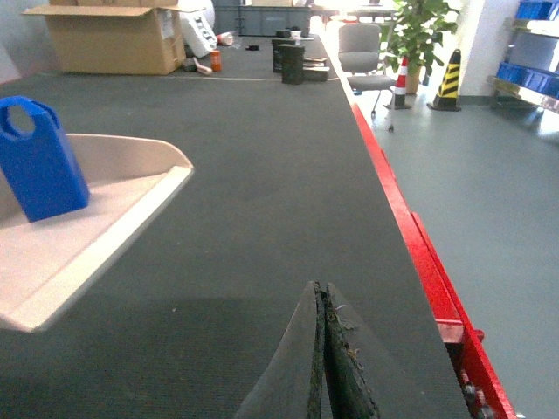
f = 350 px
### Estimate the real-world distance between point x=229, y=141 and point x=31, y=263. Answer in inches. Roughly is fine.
25

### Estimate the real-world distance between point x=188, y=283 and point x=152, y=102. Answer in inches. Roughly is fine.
34

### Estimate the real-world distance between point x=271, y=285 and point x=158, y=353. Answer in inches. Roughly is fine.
6

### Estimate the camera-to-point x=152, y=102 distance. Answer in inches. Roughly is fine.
43

